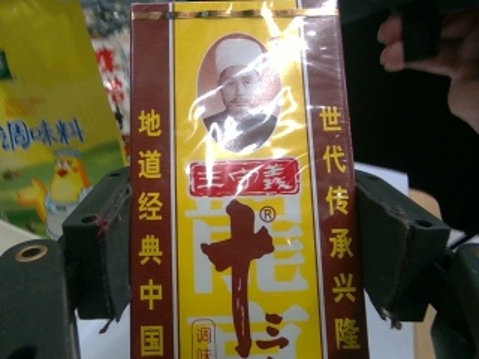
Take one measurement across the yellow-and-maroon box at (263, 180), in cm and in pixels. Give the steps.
Real size ≈ 5.2 cm
Opposite edges: (132, 182), (354, 179)
Size in the image = √((354 - 132)² + (182 - 179)²) = 222 px
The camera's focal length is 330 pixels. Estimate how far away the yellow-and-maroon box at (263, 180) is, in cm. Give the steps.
Depth = focal length × real size / size in the image = 330 × 5.2 / 222 = 7.7 cm
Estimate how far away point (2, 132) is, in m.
0.220
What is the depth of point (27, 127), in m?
0.225
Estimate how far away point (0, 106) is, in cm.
21.6
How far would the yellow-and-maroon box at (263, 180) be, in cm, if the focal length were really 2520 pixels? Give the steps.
Depth = focal length × real size / size in the image = 2520 × 5.2 / 222 = 59.0 cm
